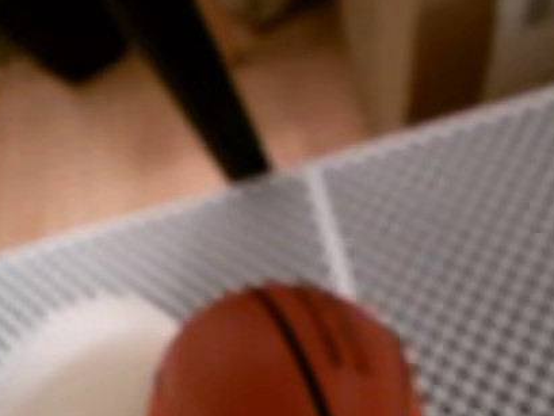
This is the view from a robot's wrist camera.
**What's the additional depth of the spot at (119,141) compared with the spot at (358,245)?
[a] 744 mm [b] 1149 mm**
[a] 744 mm

